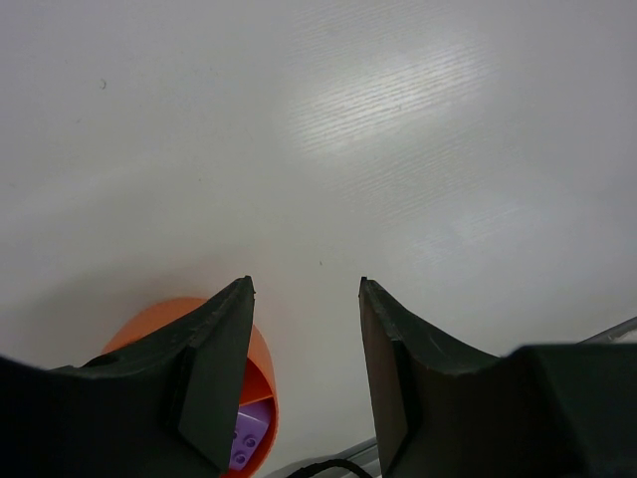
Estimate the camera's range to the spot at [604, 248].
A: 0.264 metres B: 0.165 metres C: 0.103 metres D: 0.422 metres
D

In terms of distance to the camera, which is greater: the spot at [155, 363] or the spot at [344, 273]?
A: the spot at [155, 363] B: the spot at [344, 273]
B

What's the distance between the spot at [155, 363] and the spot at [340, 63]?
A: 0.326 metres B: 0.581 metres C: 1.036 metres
A

